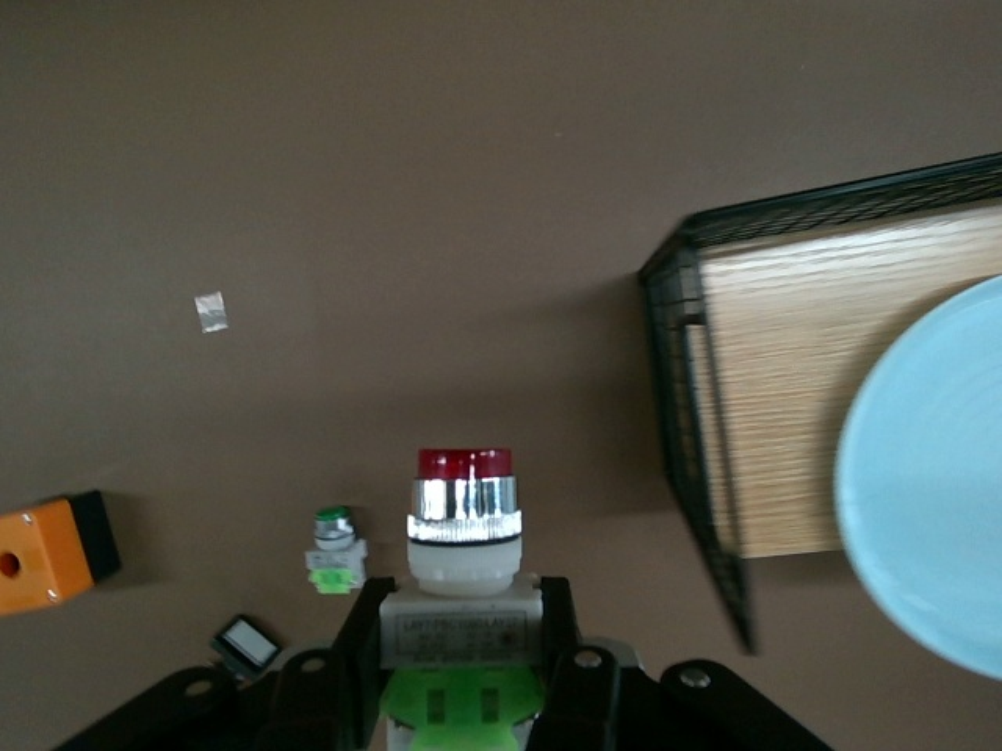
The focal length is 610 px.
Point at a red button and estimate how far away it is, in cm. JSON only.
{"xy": [436, 462], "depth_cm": 15.1}
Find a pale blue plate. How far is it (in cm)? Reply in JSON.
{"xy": [919, 446], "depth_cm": 27.2}
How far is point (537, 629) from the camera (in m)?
0.138
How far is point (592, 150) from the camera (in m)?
0.435
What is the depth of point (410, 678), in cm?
13.6
